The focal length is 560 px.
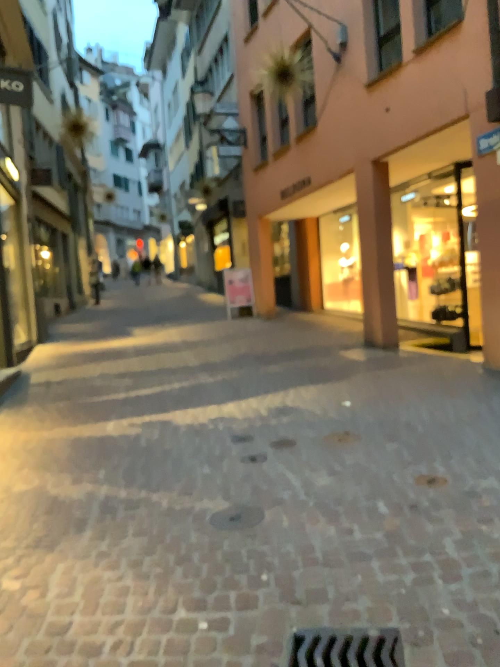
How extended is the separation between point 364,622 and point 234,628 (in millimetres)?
467

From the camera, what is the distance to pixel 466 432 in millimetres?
3906

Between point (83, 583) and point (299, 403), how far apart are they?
9.34 ft

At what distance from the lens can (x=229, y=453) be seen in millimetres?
3852

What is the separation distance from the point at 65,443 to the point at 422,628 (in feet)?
10.1

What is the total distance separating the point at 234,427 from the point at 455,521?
6.81 ft

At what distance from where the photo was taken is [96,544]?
266 cm

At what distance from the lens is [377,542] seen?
256cm

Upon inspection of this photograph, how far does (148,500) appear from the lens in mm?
3143

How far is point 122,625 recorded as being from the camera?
6.79 ft

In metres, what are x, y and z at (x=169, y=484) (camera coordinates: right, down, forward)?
(-0.47, 0.94, 3.36)

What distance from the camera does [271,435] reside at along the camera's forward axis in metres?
4.20

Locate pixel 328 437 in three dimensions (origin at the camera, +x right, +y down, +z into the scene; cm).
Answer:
(57, 81, 407)

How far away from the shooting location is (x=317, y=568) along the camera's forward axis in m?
2.38

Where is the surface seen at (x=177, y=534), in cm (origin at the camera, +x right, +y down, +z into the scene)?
(-35, 101, 273)

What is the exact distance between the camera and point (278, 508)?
2.97 meters
